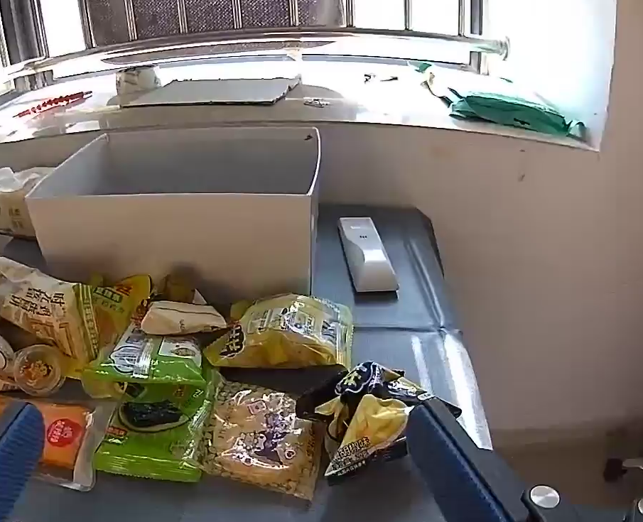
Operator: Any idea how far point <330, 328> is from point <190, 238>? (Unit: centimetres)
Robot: ~15.2 cm.
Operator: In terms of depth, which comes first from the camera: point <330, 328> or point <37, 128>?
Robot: Point <330, 328>.
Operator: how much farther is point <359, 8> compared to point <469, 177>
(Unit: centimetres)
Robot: ~25.9 cm.
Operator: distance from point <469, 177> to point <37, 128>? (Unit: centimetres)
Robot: ~69.9 cm.
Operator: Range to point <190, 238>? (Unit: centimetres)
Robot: ~38.6 cm.
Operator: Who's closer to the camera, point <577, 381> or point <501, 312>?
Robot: Point <501, 312>.
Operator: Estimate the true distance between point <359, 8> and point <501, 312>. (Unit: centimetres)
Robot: ~68.9 cm.
